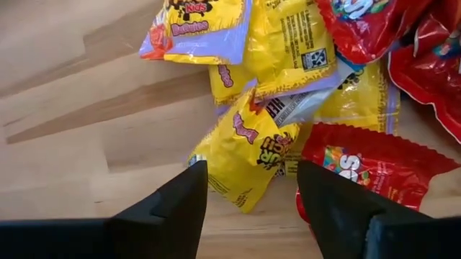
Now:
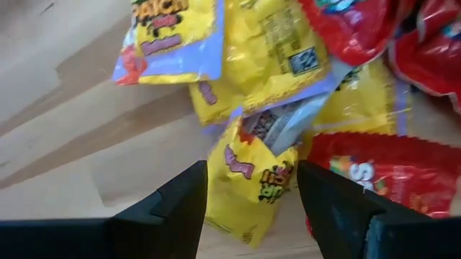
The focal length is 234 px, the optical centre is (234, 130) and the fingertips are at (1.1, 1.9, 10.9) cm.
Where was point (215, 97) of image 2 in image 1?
[232, 81]
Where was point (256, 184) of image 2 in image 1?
[256, 149]
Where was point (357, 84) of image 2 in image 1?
[357, 86]
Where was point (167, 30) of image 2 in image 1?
[197, 16]
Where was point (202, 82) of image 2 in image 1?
[222, 66]
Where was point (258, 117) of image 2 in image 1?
[267, 103]
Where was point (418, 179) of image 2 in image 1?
[397, 175]
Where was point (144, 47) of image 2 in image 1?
[173, 28]
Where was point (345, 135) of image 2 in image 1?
[340, 128]
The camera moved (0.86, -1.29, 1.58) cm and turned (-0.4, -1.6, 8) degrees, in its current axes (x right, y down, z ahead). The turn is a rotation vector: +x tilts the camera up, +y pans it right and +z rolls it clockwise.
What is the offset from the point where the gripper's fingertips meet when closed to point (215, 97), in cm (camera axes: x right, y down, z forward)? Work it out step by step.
In image 1: (232, 81)
Lens distortion: small
Corrected for the turn = (232, 81) rotated by (0.4, 1.6, -8) degrees = (232, 80)
Parallax in x = 232 - 215 = 17 px
Pixels from centre = 232 - 234 = -2 px
Depth = (focal length * move right - pixels from centre * move ahead) / parallax = (234 * 0.86 - (-2) * 1.58) / 17 = (201.24 - (-3.16)) / 17 = 204.4 / 17 = 12.0 cm
Right of the camera = (x - centre x) * depth / focal length = (215 - 234) * 12.0 / 234 = -1.0 cm
Down from the camera = (y - centre y) * depth / focal length = (97 - 130) * 12.0 / 234 = -1.7 cm
Offset = (right, down, depth) - fingertips = (-1.0, -1.7, 12.0) - (1.1, 1.9, 10.9) = (-2.1, -3.6, 1.1) cm
Between the fingers? no
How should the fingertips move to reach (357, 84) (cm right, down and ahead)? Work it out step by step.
In image 1: (357, 86)
Lens distortion: small
Corrected for the turn = (357, 86) rotated by (0.4, 1.6, -8) degrees = (358, 66)
Parallax in y = 66 - 84 = -18 px
Pixels from centre = 66 - 130 = -64 px
Depth = (focal length * move down - pixels from centre * move ahead) / parallax = (234 * (-1.29) - (-64) * 1.58) / (-18) = (-301.86 - (-101.12)) / (-18) = -200.74 / (-18) = 11.2 cm
Right of the camera = (x - centre x) * depth / focal length = (357 - 234) * 11.2 / 234 = 5.9 cm
Down from the camera = (y - centre y) * depth / focal length = (84 - 130) * 11.2 / 234 = -2.2 cm
Offset = (right, down, depth) - fingertips = (5.9, -2.2, 11.2) - (1.1, 1.9, 10.9) = (4.8, -4.1, 0.3) cm
Between the fingers? no
